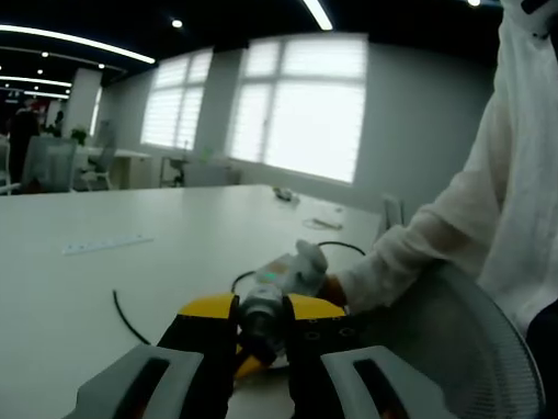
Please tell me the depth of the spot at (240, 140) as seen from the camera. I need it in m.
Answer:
approx. 2.873m
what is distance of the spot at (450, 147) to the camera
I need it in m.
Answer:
approx. 1.802m
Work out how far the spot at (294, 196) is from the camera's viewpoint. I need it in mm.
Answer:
approx. 1814mm
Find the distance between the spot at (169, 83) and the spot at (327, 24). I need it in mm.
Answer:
approx. 2910mm
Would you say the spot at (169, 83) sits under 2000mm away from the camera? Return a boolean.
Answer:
false
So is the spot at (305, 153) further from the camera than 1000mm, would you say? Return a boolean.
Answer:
true
